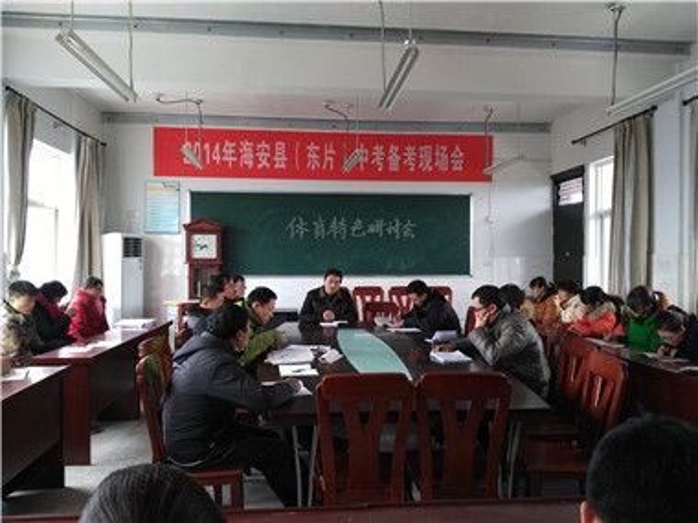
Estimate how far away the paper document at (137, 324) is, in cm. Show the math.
Opposite edges: (115, 323), (154, 323)
Physical size ≈ 42.6 cm
Size in the image = 154 - 115 = 39 px
Focal length ≈ 560 px
Distance from the camera = focal length × physical size / size in the image = 560 × 42.6 / 39 = 611.7 cm
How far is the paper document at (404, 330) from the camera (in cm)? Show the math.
Opposite edges: (386, 329), (421, 330)
Physical size ≈ 33.7 cm
Size in the image = √((421 - 386)² + (330 - 329)²) = 35 px
Distance from the camera = focal length × physical size / size in the image = 560 × 33.7 / 35 = 539.2 cm
